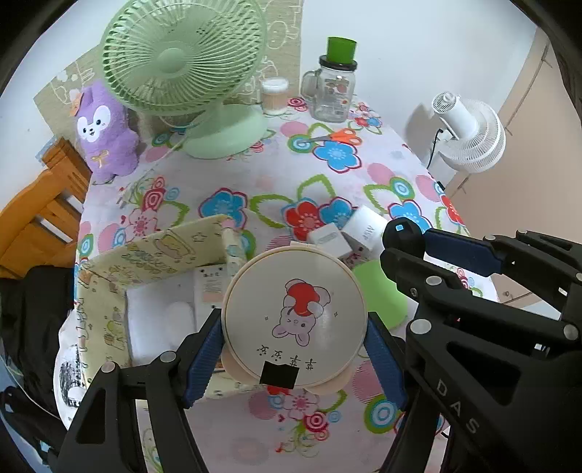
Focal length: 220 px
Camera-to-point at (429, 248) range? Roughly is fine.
About 13 cm
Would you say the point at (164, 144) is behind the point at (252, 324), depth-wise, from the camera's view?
Yes
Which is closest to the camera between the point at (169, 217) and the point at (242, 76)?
The point at (242, 76)
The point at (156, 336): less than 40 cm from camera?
Yes
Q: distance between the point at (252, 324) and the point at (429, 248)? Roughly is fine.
About 12 cm
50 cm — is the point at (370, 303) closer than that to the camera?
Yes
